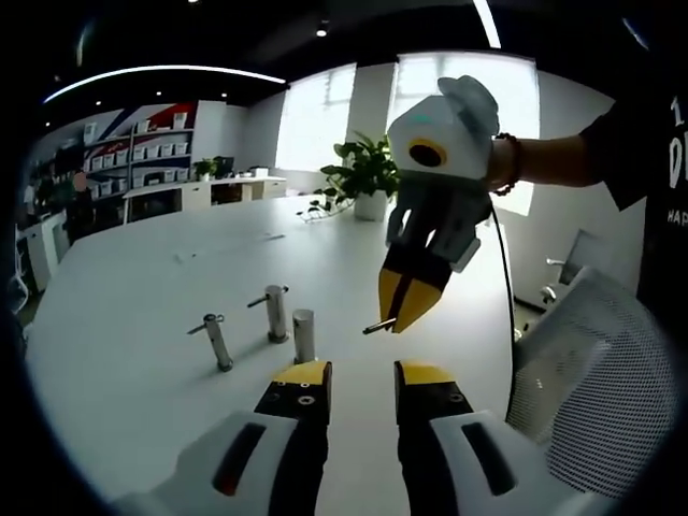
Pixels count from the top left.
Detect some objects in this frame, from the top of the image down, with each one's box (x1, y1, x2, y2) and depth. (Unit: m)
green potted plant: [307, 132, 399, 221], 0.793 m
white storage bin: [174, 142, 188, 155], 3.232 m
green potted plant: [192, 158, 217, 182], 2.510 m
metal cylinder: [266, 285, 288, 343], 0.217 m
metal cylinder: [292, 309, 316, 363], 0.186 m
metal cylinder: [203, 314, 233, 372], 0.180 m

